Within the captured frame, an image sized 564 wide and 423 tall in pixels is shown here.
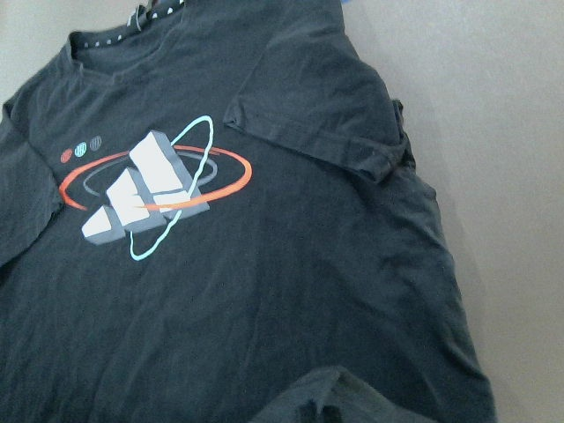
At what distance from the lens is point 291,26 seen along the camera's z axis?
1.378 feet

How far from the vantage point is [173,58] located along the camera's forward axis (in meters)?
0.475

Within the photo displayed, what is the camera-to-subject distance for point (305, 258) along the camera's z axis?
35.6 centimetres

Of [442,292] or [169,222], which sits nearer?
[442,292]

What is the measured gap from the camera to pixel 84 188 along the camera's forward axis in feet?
1.572

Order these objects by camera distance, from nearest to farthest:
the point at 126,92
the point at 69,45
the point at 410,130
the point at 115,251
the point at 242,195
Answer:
the point at 410,130, the point at 242,195, the point at 115,251, the point at 126,92, the point at 69,45

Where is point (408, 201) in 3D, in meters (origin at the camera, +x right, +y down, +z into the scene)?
(0.102, -0.007, 0.333)

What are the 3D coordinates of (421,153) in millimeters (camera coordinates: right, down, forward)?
(117, -48, 344)

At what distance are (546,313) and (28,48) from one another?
71.7 cm

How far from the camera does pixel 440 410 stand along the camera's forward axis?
0.285 m

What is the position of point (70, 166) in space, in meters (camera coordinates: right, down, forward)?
(-0.259, -0.053, 0.497)

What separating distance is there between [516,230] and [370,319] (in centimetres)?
12.8

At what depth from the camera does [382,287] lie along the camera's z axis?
0.321 metres

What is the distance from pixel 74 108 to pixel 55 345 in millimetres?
289

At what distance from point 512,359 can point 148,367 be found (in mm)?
307

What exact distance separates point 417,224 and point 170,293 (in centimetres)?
23.8

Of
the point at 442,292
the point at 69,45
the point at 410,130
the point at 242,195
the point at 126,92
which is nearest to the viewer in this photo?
the point at 442,292

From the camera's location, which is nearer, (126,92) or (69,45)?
(126,92)

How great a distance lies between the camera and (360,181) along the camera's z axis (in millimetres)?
355

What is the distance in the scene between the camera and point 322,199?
36.4 centimetres

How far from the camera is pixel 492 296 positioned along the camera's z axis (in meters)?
0.297

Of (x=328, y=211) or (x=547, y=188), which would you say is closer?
(x=547, y=188)

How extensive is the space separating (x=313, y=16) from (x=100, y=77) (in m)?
0.283
